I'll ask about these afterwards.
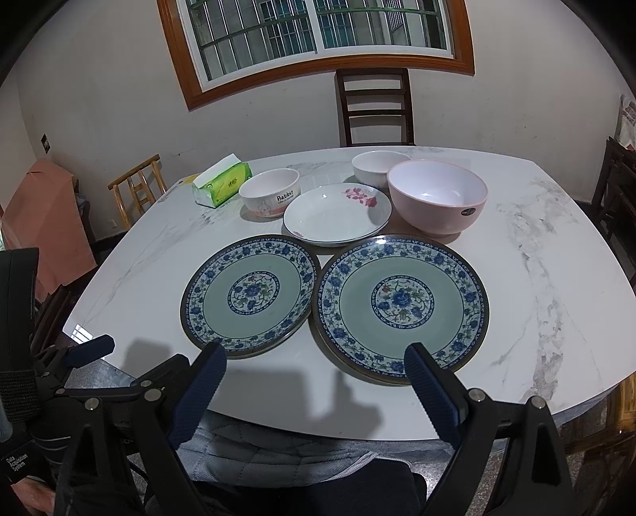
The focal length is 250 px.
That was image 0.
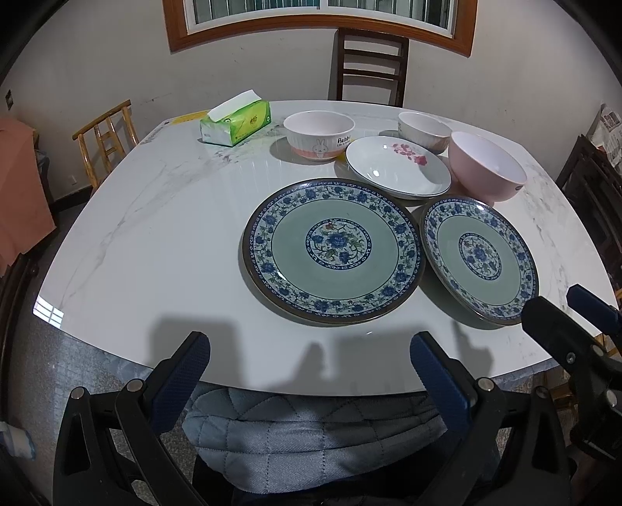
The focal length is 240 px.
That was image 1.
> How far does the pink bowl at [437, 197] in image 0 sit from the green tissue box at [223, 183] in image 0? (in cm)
approx 44.4 cm
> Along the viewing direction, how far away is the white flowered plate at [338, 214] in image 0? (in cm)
About 40.1 cm from the camera.
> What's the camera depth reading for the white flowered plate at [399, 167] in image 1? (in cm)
The white flowered plate at [399, 167] in image 1 sits about 36.2 cm away.
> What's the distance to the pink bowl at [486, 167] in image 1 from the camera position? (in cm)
It's roughly 24.6 cm from the lens.
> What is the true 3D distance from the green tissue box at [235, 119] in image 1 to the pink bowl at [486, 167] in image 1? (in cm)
Looks like 43.3 cm.
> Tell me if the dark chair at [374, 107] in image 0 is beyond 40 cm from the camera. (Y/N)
Y.
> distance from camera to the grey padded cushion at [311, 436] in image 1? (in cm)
Around 17.5 cm.
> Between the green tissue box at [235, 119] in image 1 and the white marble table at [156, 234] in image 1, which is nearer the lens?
The white marble table, by the look of it.
